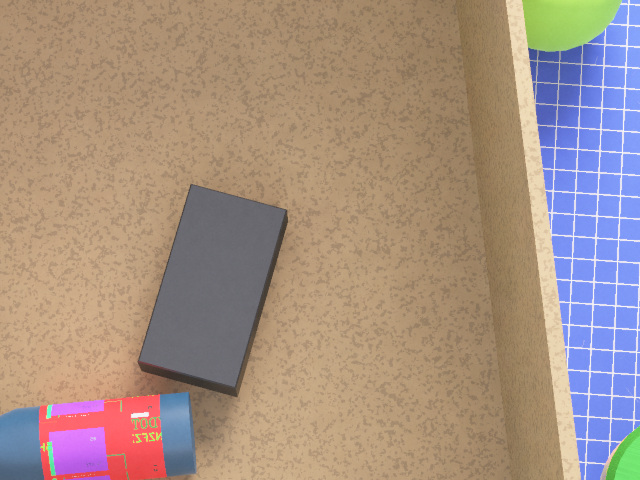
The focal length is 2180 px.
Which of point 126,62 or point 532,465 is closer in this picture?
point 532,465

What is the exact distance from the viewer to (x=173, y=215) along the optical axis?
118.6cm

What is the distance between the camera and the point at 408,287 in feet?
3.864

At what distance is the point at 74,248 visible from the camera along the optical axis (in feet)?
3.876

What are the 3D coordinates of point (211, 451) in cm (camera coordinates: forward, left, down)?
(115.7, 5.8, 11.2)

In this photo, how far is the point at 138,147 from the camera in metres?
1.194

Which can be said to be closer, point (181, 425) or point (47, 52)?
point (181, 425)

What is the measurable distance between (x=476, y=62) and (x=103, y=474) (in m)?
0.288

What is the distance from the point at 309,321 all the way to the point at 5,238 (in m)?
0.171

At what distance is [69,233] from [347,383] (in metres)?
0.172

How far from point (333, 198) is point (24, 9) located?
0.203m

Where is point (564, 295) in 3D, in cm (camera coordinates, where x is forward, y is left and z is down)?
(118.1, -13.2, 3.0)

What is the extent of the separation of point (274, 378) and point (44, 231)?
149 mm

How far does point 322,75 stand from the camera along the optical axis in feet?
3.951

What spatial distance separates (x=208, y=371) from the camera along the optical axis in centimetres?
113.6

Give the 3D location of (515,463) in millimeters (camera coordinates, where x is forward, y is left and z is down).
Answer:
(1128, -101, 116)

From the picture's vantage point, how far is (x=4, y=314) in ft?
3.849

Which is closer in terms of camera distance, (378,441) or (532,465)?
(532,465)

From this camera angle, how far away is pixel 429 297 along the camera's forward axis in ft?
3.860

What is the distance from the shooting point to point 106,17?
1.211m

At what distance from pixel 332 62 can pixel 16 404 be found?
25.5 centimetres
